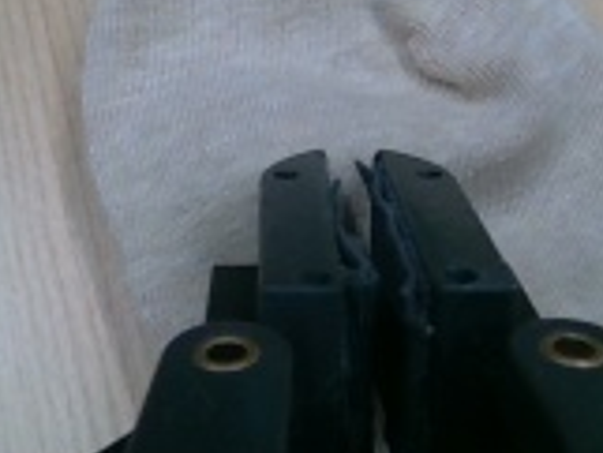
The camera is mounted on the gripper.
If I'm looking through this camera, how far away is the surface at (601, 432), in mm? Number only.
58
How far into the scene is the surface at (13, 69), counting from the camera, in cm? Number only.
13.1
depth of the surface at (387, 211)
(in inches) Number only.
3.4
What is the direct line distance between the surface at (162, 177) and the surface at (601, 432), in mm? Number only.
59
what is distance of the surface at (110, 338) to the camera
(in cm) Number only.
10.8
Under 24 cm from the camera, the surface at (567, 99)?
yes
